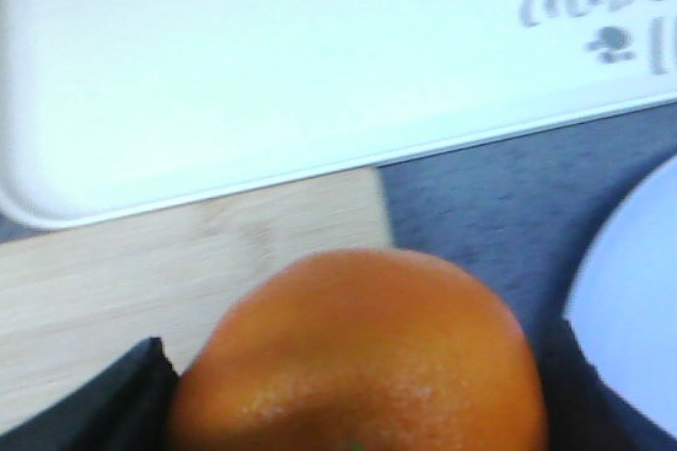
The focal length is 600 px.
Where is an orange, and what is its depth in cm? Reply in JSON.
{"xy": [356, 434], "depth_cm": 8.6}
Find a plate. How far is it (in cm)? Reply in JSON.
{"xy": [665, 305], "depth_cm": 24.8}
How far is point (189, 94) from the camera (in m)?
0.264
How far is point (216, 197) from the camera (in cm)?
23.7
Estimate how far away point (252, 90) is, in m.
0.265
